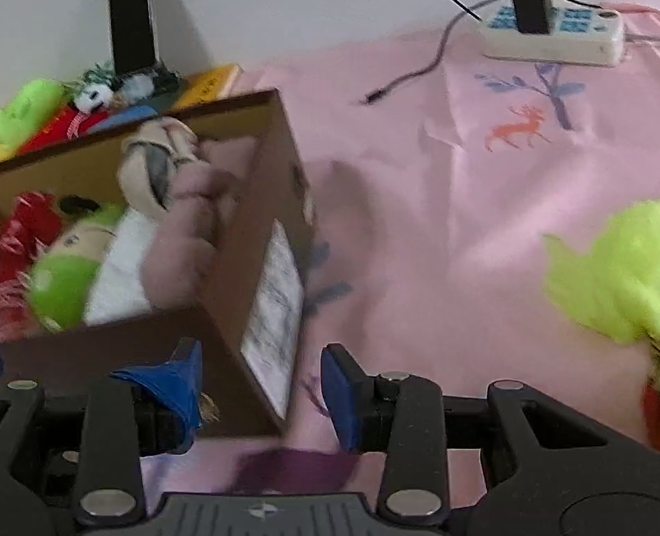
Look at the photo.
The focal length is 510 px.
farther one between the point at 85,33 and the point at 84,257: The point at 85,33
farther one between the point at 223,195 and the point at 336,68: The point at 336,68
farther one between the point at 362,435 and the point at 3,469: The point at 362,435
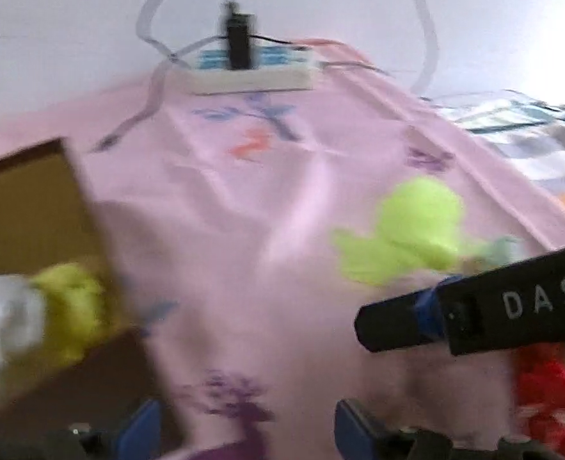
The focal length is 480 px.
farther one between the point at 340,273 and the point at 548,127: The point at 548,127
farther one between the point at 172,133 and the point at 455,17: The point at 455,17
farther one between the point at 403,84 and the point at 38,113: The point at 403,84
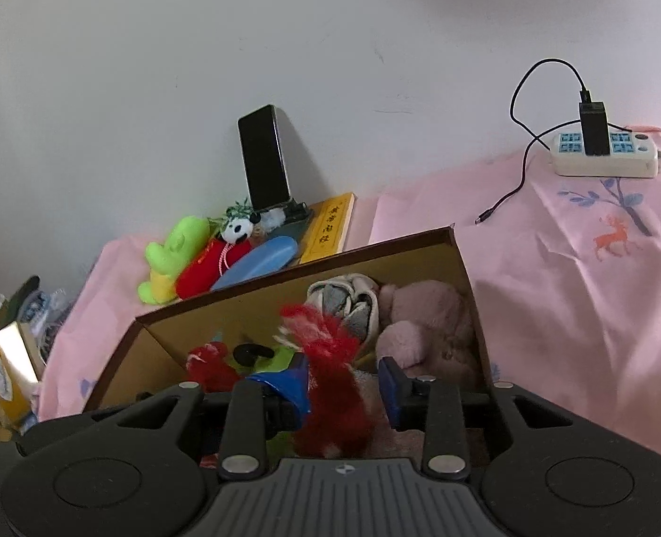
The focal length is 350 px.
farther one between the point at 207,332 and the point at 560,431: The point at 207,332
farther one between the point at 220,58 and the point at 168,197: The point at 168,197
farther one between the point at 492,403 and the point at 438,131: The point at 438,131
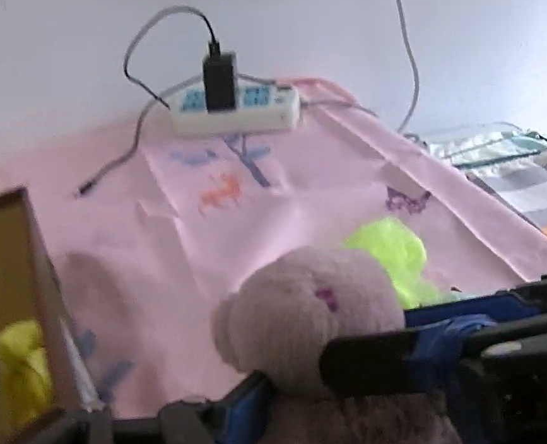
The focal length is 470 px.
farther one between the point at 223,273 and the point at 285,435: The point at 223,273
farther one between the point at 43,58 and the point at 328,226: The point at 43,58
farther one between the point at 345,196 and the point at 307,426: The point at 345,196
